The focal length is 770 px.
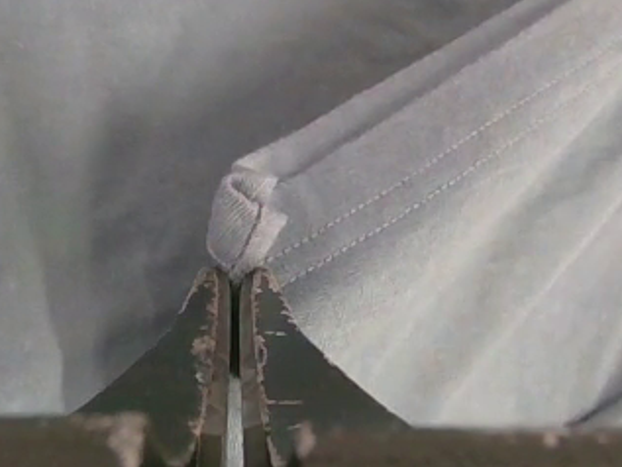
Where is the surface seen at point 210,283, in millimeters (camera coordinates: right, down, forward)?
(-18, 8, 133)

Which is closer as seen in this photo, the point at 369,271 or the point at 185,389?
the point at 185,389

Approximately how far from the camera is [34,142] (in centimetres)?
18.0

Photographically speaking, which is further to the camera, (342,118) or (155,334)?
(155,334)

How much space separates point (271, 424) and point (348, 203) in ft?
0.27

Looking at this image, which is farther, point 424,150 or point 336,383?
point 424,150

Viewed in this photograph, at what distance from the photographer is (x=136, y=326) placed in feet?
0.65

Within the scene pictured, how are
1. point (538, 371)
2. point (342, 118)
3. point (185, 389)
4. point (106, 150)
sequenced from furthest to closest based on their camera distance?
point (538, 371) > point (106, 150) > point (342, 118) > point (185, 389)

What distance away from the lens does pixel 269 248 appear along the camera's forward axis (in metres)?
0.14

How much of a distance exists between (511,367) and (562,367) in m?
0.03

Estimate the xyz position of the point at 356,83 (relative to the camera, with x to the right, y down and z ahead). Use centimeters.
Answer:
(1.3, -4.6, 23.1)

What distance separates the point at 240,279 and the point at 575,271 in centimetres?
16.3

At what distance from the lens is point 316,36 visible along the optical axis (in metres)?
0.22

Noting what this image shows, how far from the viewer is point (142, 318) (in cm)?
19.7

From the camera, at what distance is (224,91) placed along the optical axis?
0.681 feet

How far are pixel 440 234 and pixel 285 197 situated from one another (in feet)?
0.17

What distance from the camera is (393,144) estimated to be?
0.539ft

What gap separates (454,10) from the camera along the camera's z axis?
0.823 ft

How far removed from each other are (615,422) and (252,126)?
18.6 centimetres

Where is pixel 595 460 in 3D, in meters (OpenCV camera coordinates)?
(0.012, 0.010, 0.035)

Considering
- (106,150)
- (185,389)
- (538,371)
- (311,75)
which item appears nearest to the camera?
(185,389)

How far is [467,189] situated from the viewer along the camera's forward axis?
182 millimetres

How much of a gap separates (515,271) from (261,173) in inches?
4.43
